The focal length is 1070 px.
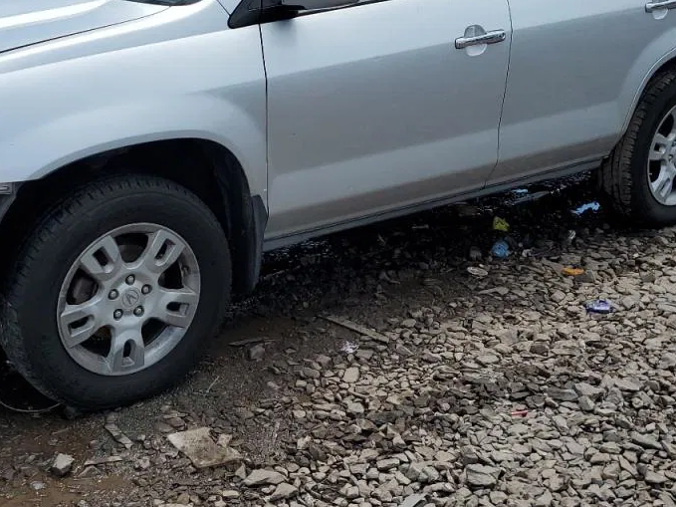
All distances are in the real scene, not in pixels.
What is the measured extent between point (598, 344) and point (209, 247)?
1.66 meters

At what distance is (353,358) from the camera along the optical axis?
4.16m

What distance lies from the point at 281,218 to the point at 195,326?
0.51m

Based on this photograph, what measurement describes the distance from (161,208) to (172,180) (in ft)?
0.58

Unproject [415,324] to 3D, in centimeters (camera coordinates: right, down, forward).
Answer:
(31, 28, 446)

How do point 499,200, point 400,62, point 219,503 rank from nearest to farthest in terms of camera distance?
point 219,503 < point 400,62 < point 499,200

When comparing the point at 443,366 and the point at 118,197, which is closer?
the point at 118,197

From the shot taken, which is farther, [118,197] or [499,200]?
[499,200]

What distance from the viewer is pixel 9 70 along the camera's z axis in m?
3.13

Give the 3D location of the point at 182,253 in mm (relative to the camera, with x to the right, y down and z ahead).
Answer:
(-519, 1, 3557)

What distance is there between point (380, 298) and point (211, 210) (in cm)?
120

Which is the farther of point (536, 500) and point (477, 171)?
point (477, 171)

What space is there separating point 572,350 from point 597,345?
0.11 metres

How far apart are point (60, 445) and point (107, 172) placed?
91cm

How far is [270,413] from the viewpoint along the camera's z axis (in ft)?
12.3

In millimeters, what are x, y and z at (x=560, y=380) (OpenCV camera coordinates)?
(797, 452, 4038)

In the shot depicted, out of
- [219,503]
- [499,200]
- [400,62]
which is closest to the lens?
[219,503]

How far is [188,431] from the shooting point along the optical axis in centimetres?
360

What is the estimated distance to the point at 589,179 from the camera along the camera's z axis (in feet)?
18.6

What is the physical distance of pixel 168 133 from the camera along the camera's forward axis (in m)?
3.37

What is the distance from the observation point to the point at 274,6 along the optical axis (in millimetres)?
3620

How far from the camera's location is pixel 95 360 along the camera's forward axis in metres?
3.50

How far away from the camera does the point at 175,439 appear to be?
354 centimetres
